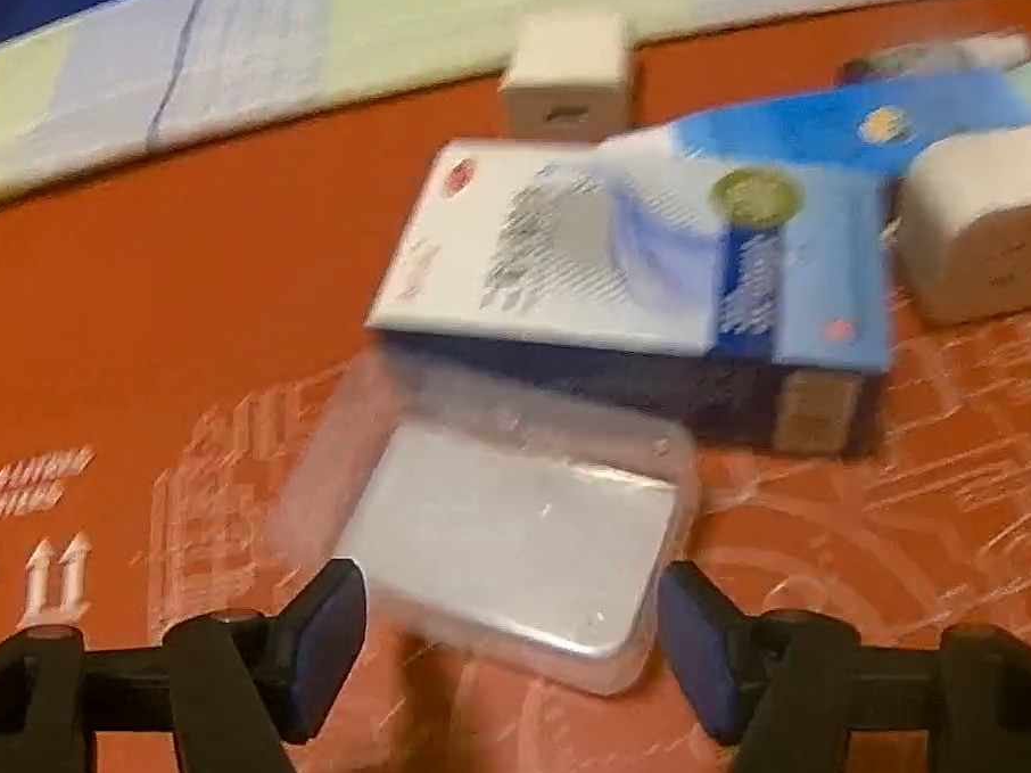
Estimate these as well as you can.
Q: Along whichever side is longest, how long is the white-and-blue box at 719,298?
A: ~116 mm.
Q: How much is the distance from the white block at 1004,215 to the white-and-blue box at 719,298?
A: ~77 mm.
